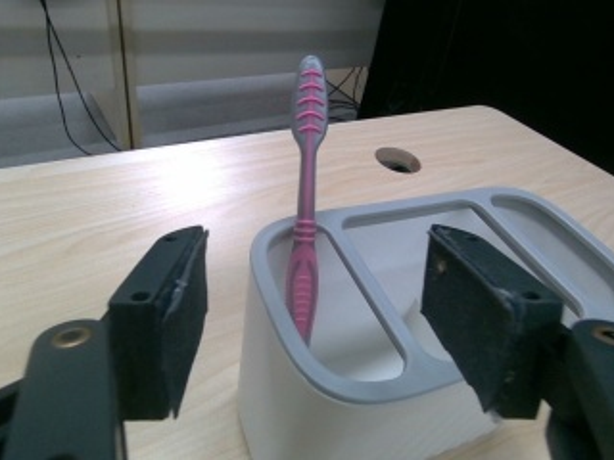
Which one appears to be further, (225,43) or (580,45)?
(225,43)

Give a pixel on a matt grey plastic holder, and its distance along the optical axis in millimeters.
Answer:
(367, 384), 115 millimeters

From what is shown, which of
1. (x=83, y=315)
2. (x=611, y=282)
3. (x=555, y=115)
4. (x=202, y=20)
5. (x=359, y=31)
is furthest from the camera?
(x=359, y=31)

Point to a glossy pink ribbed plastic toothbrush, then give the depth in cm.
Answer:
(306, 238), 15.4 cm

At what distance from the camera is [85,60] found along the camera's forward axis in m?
1.203

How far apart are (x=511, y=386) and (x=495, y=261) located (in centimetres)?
2.4

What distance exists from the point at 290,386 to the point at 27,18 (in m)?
1.331

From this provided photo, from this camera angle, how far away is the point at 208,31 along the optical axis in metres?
1.382

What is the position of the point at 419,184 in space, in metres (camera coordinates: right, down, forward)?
(0.109, -0.044, 0.418)

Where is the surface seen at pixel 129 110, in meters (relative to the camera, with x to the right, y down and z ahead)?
(-0.609, -0.411, 1.382)

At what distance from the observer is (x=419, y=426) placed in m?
0.150

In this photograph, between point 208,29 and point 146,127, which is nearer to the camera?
point 208,29

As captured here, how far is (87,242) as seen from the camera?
276mm

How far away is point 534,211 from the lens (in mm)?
208

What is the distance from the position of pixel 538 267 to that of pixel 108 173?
0.313 meters

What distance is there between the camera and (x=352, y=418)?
0.121 m

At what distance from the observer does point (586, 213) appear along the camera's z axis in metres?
0.434

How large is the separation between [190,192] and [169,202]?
2.1 centimetres

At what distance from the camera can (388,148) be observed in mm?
466
